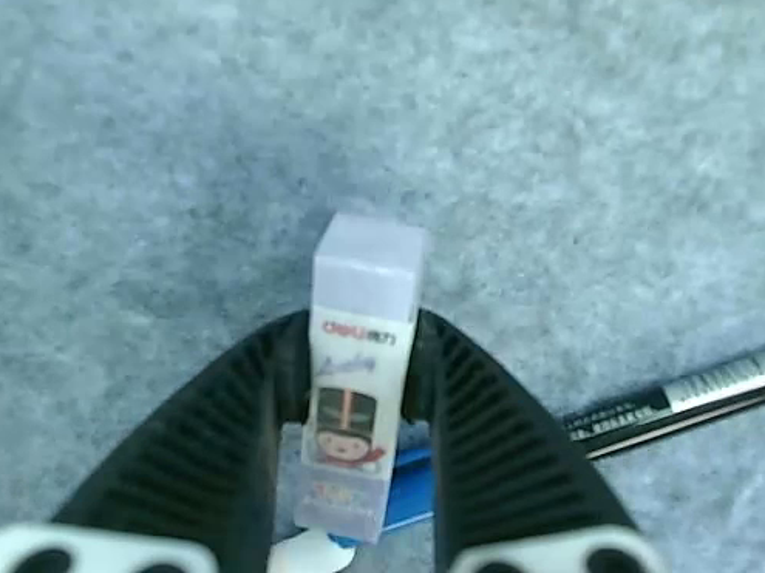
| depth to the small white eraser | 112 mm |
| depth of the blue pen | 142 mm |
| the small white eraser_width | 16 mm |
